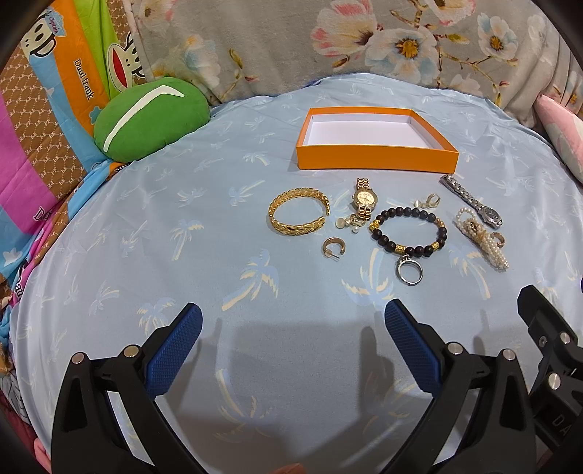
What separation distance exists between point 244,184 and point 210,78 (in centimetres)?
51.3

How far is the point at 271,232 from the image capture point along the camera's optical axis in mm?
195

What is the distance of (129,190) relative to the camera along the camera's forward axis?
0.328 metres

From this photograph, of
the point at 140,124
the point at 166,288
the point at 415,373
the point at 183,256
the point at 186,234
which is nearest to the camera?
the point at 415,373

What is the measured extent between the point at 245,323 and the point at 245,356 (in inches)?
0.92

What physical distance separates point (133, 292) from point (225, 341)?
0.110m

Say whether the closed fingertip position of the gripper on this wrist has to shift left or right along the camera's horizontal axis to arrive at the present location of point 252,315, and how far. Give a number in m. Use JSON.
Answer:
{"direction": "left", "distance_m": 0.026}

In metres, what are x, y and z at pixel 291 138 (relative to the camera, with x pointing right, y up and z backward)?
(0.000, 0.163, -0.347)

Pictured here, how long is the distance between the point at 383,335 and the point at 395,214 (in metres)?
0.111

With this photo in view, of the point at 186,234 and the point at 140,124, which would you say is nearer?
the point at 186,234

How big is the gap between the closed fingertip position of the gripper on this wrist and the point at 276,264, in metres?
0.042

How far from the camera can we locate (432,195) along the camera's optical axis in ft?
0.596

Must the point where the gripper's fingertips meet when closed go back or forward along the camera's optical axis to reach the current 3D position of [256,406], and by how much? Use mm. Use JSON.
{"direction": "back", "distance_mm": 32}

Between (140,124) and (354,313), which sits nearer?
(354,313)

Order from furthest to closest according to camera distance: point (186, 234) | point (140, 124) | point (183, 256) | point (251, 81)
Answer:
1. point (251, 81)
2. point (140, 124)
3. point (186, 234)
4. point (183, 256)

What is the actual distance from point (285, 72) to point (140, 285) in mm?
620

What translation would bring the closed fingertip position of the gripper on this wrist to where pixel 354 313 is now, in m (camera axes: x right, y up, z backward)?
(0.040, -0.014, -0.002)

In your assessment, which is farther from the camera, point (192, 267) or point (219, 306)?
point (192, 267)

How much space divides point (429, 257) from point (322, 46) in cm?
58.7

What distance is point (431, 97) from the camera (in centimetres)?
39.3

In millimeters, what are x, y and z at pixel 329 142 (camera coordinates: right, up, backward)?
(57, 144, -318)

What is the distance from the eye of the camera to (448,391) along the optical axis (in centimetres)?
4.2

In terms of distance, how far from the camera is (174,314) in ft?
0.481

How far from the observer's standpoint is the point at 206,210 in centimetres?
23.4

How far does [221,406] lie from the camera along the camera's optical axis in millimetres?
99

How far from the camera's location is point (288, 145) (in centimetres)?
32.8

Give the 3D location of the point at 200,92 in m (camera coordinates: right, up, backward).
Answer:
(-0.280, 0.444, -0.544)
